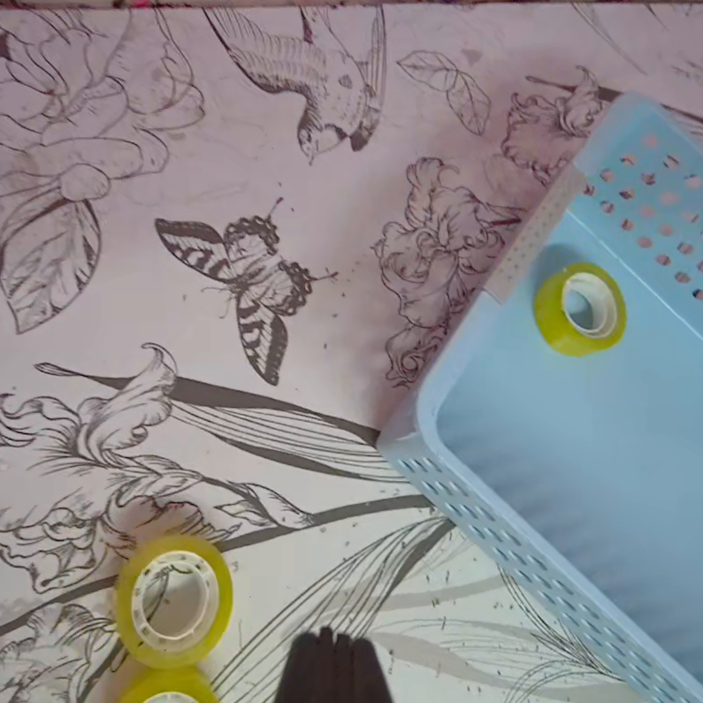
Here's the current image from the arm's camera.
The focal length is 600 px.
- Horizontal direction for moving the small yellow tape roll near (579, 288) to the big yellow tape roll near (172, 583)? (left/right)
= left
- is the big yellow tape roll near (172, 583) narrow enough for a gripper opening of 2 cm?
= no
